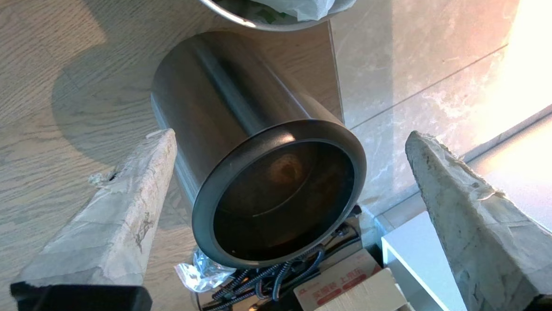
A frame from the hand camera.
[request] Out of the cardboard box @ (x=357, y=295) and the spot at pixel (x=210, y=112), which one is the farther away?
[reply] The cardboard box @ (x=357, y=295).
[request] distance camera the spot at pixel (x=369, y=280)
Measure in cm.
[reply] 96.1 cm.
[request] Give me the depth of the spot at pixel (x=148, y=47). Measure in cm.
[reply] 47.1 cm.
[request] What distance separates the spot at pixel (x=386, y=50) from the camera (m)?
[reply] 0.675 m.
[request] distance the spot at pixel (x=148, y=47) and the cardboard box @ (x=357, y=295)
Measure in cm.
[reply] 90.0 cm.
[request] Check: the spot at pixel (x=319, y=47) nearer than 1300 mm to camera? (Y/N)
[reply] Y.
